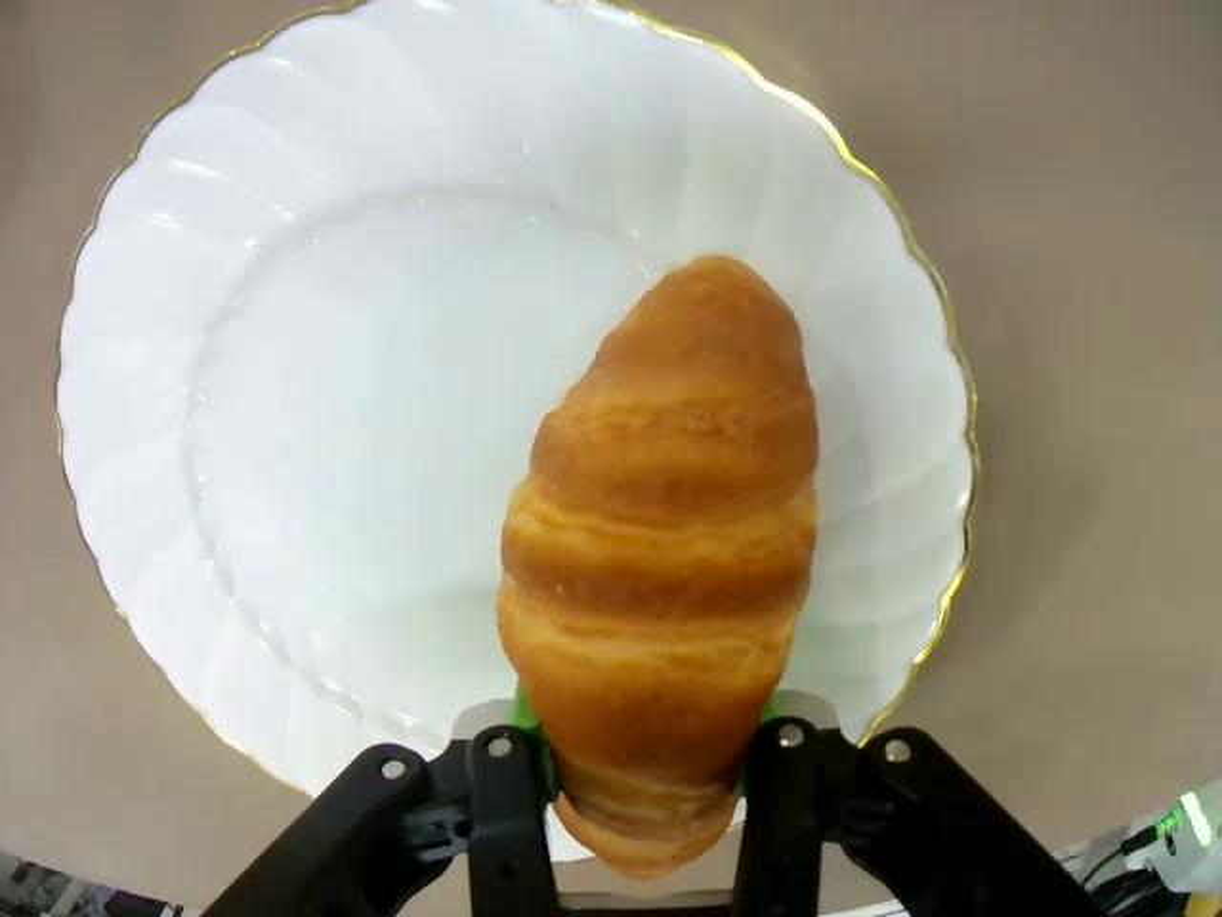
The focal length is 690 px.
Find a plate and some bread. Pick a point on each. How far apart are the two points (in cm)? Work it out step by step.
Plate: pixel (289, 381), depth ≈ 13.4 cm
Bread: pixel (659, 556), depth ≈ 10.1 cm
Gap in the image plane ≈ 8.1 cm
Depth gap = 13.4 - 10.1 = 3.3 cm
Total distance = √(gap in the image plane² + depth gap²) = √(8.1² + 3.3²) = 8.7 cm
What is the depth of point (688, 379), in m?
0.105
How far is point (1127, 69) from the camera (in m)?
0.096
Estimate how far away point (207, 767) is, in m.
0.207
